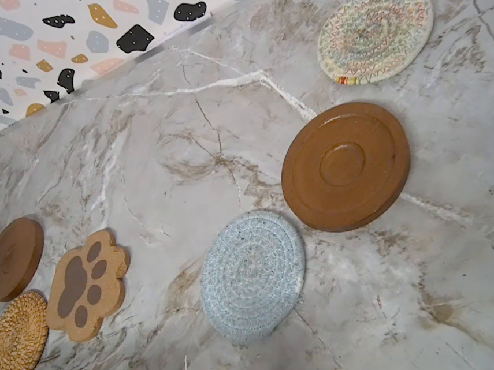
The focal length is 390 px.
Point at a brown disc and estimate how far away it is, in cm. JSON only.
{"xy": [346, 161], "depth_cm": 32.7}
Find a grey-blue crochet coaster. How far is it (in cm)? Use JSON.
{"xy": [254, 268], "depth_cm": 33.4}
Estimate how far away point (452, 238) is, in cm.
27.1
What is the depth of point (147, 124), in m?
0.492
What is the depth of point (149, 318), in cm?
38.2
